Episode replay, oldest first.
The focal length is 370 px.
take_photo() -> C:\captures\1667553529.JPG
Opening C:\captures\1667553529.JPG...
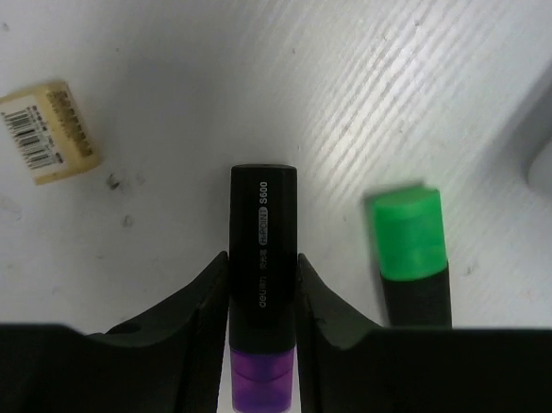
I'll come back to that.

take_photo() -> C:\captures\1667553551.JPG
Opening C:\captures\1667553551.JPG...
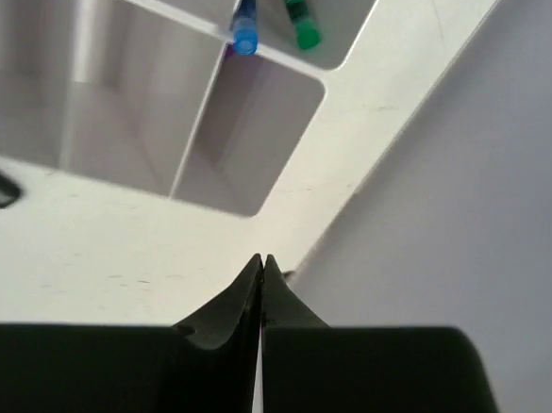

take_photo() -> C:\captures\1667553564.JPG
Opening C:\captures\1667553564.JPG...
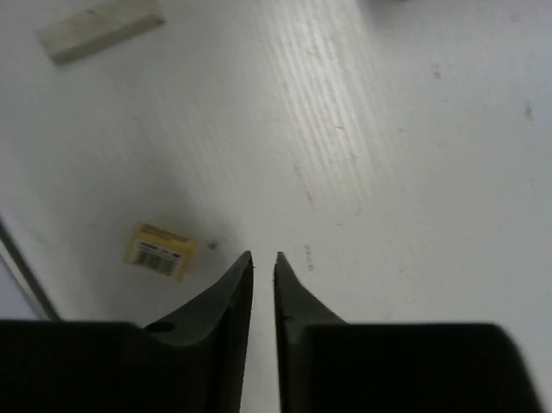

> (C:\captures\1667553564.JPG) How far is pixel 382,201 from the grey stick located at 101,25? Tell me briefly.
My estimate is 166 millimeters.
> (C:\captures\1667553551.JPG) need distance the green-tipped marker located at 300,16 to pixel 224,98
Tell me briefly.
Around 87 millimeters, point to point.
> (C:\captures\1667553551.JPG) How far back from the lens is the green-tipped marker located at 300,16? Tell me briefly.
That's 176 millimeters.
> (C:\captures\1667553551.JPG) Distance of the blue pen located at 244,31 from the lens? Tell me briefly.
151 millimeters, roughly.
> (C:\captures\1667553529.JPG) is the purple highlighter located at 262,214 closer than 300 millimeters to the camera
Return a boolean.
true
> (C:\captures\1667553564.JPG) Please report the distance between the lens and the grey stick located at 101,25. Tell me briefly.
Maybe 164 millimeters.
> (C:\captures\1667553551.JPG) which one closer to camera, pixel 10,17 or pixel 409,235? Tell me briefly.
I'd say pixel 10,17.
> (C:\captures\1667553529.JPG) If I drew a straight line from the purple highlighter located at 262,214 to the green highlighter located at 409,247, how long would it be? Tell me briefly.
That's roughly 58 millimeters.
